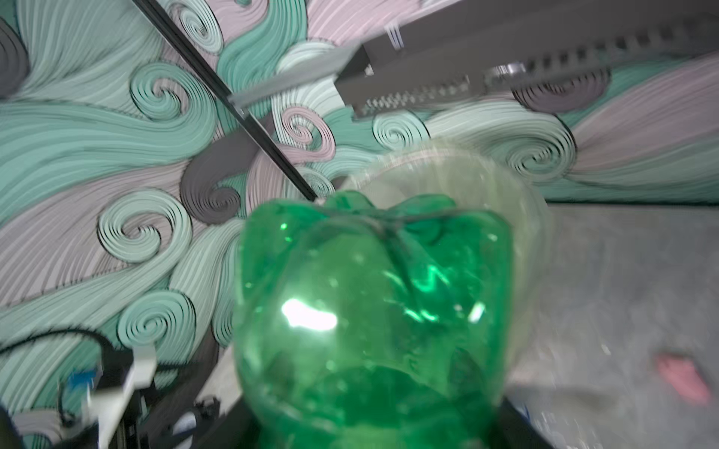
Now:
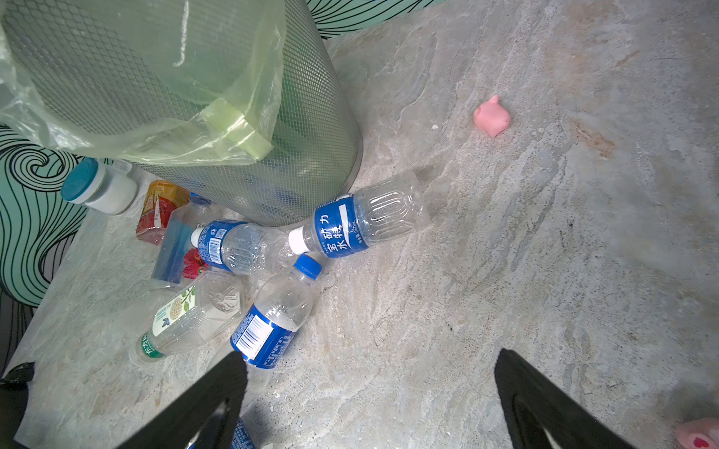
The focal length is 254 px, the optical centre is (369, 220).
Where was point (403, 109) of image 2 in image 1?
[566, 314]
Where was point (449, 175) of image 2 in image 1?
[623, 417]
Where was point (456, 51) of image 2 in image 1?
[628, 271]
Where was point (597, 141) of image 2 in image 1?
out of view
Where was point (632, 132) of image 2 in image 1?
out of view
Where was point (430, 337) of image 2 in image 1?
out of view
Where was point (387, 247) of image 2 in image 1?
out of view
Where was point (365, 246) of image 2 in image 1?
out of view
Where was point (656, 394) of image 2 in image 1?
out of view
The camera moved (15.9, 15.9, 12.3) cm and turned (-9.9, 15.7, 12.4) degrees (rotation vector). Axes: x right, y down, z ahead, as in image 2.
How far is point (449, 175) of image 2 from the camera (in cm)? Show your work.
In image 1: (623, 417)
Lens distortion: small, but non-square pixels can throw off triangulation
Depth ≈ 31.0 cm
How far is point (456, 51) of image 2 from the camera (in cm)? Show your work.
In image 1: (628, 271)
Lens distortion: small, but non-square pixels can throw off triangulation
Depth ≈ 37.9 cm
